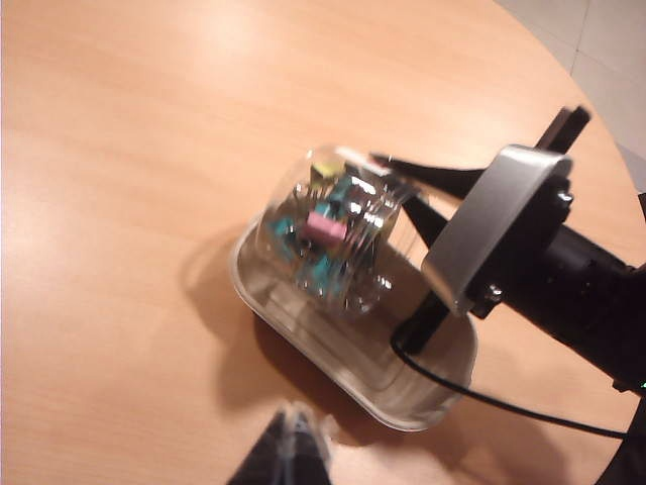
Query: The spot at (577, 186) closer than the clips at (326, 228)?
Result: No.
